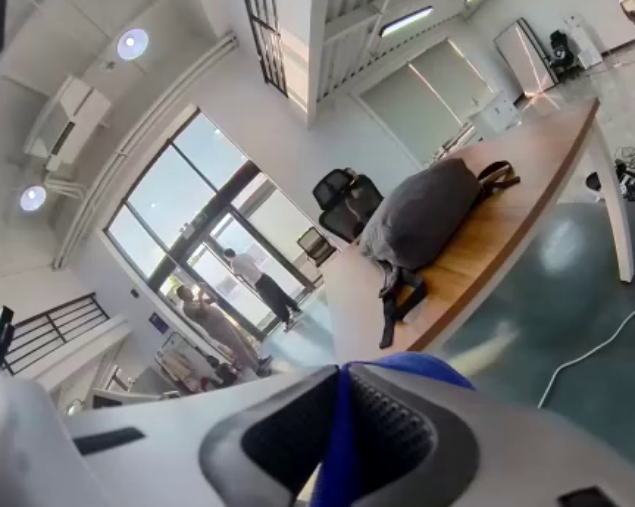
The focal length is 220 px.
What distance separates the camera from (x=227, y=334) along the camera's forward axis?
312.8 cm

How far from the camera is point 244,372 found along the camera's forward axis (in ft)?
13.27

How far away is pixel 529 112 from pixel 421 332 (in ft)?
19.02

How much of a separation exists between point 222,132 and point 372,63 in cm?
331.4

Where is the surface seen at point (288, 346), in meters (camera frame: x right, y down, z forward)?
(-0.466, 1.446, 3.337)

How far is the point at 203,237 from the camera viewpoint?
176.83 inches

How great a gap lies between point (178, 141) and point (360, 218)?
15.545ft

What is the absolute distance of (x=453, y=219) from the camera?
44.2 centimetres

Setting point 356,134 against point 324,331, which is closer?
point 324,331

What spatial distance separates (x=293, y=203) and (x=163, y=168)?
10.040 feet

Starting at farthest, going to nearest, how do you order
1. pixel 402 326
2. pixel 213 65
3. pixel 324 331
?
pixel 213 65 > pixel 324 331 > pixel 402 326

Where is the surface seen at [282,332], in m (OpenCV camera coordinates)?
(-0.661, 1.478, 4.022)

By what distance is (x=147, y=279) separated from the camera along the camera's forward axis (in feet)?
14.94

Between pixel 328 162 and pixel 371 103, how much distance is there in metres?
1.53

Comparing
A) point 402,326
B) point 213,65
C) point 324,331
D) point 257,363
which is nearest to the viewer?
point 402,326

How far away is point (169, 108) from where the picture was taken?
371.7 centimetres

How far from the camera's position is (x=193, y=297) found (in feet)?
10.96

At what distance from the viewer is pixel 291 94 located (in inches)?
125.05

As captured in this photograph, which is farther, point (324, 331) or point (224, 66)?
point (224, 66)

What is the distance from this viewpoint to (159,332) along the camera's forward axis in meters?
4.36

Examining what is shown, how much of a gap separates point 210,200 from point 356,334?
4.69 metres

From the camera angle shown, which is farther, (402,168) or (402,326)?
(402,168)

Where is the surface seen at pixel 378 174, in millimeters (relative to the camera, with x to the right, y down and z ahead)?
(1153, -1537, 4038)
